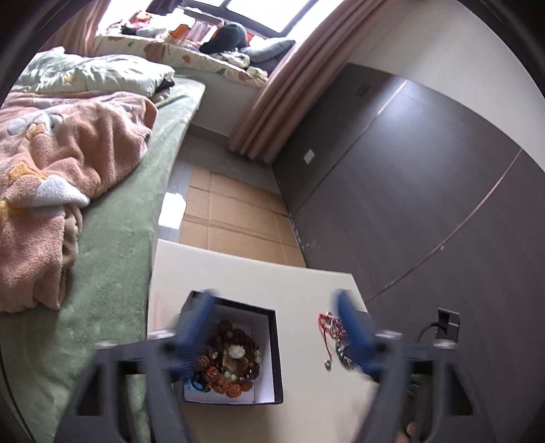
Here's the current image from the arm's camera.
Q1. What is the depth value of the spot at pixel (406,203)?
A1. 73.5 centimetres.

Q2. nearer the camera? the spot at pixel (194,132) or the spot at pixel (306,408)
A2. The spot at pixel (306,408).

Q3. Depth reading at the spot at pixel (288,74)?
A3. 114.0 centimetres.

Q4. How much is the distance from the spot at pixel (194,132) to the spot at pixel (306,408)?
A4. 178.4 centimetres.

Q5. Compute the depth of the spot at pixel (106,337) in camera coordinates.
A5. 15.4 centimetres.

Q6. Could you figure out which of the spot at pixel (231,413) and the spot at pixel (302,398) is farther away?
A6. The spot at pixel (302,398).

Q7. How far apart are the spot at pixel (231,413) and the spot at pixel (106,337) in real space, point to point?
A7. 16.4 centimetres.

